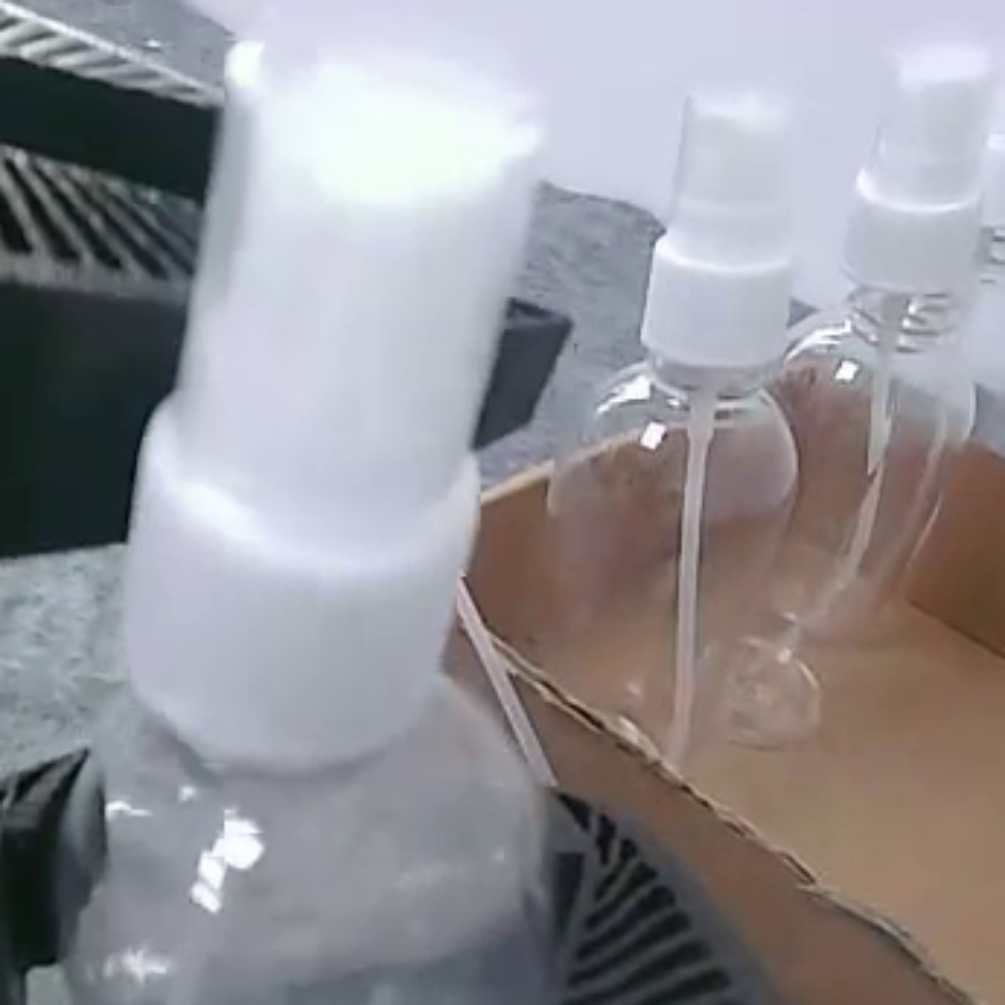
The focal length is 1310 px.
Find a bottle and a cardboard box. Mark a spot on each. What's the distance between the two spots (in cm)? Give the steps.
Bottle: pixel (677, 479), depth ~ 23.0 cm
Cardboard box: pixel (988, 881), depth ~ 27.8 cm
Gap in the image plane ~ 11.3 cm
Depth gap = 27.8 - 23.0 = 4.8 cm
Total distance = sqrt(gap in the image plane**2 + depth gap**2) = sqrt(11.3**2 + 4.8**2) = 12.3 cm
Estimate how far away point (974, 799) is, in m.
0.297
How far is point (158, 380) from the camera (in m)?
0.097
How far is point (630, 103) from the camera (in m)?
0.524
